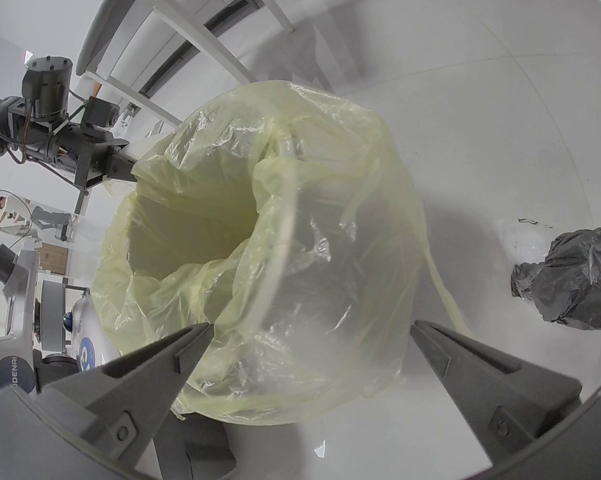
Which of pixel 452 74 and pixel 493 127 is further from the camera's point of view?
pixel 452 74

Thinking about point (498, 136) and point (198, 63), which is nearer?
point (498, 136)

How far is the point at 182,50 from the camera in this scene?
3.854 ft

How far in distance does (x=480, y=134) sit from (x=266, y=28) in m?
0.92

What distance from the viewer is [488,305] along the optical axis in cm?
21.3

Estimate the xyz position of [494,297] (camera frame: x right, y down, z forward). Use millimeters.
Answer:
(242, 78, 210)

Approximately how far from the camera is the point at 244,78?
399 mm

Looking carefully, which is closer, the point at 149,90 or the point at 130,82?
the point at 130,82

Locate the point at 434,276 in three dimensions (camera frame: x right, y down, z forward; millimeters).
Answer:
(176, 51, 257)

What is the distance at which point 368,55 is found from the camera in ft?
1.20

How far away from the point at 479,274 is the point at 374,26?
0.60m

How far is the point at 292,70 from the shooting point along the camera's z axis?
0.48 m

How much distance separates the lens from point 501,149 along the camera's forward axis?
0.726 feet

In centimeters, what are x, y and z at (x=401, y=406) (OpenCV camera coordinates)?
(13.7, 23.4, 24.3)

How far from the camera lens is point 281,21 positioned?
500 mm

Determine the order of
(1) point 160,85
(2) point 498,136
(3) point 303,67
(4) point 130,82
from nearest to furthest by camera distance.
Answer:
(2) point 498,136
(3) point 303,67
(4) point 130,82
(1) point 160,85

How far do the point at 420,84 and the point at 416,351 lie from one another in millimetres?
439

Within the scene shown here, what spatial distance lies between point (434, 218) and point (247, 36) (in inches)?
42.37

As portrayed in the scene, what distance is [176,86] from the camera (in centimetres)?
102.0

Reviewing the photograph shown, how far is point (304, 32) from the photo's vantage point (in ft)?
1.66

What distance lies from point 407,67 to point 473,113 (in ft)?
0.55

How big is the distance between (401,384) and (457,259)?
0.18 metres

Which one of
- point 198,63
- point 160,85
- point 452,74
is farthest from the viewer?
point 160,85
